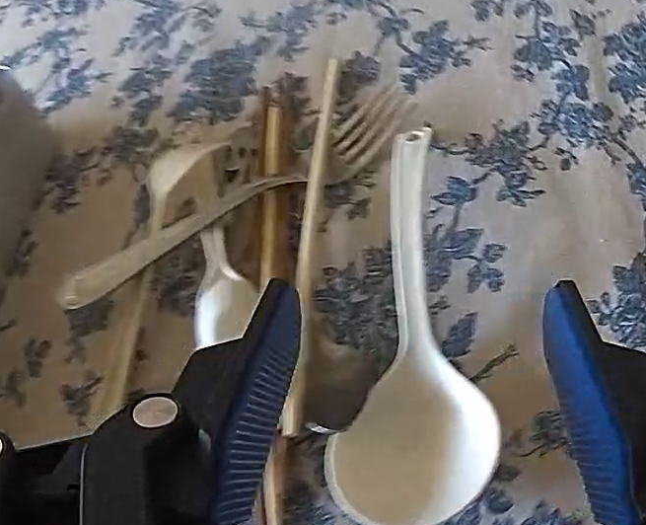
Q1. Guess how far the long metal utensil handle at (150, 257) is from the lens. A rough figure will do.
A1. 0.27 m

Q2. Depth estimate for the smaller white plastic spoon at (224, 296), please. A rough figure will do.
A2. 0.23 m

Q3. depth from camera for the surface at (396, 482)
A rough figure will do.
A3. 0.18 m

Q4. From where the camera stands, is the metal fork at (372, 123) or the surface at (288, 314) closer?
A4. the surface at (288, 314)

